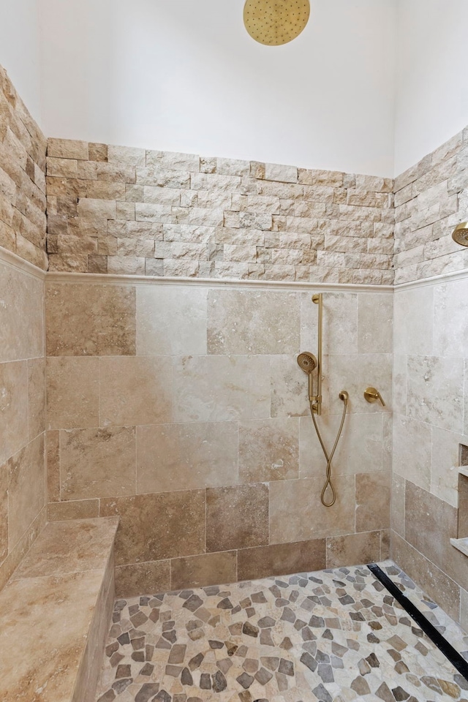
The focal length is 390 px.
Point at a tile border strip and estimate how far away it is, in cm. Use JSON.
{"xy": [213, 282], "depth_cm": 208.7}
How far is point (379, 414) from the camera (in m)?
2.31
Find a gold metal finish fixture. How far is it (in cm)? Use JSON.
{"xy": [316, 400], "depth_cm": 217.1}
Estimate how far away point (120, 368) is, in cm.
201.2
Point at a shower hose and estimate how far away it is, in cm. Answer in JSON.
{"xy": [333, 450], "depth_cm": 223.2}
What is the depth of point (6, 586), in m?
1.56
